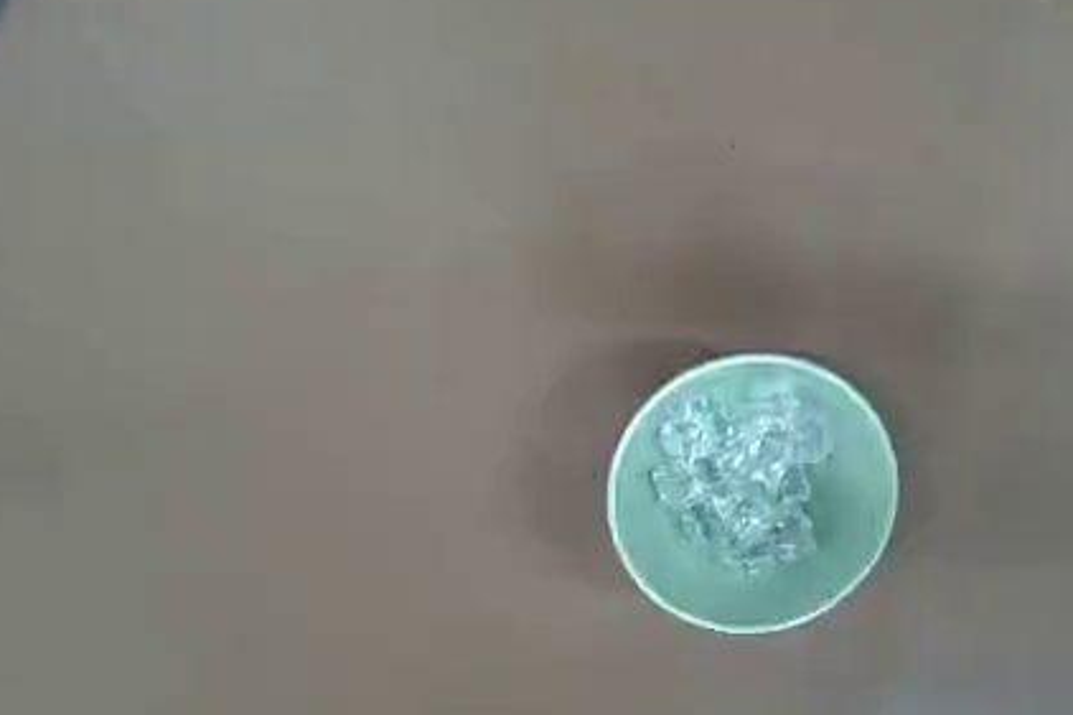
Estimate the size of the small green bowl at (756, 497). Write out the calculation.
Actual span ≈ 12.3 cm
Edge pixels: (606, 493), (898, 493)
Apparent span = 898 - 606 = 292 px
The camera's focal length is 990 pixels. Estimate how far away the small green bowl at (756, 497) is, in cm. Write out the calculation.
Distance = focal length * actual span / apparent span = 990 * 12.3 / 292 = 41.7 cm
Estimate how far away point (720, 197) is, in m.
0.42
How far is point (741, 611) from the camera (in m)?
0.43
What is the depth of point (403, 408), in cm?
43.6
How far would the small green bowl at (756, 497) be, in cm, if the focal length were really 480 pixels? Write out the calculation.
Distance = focal length * actual span / apparent span = 480 * 12.3 / 292 = 20.2 cm
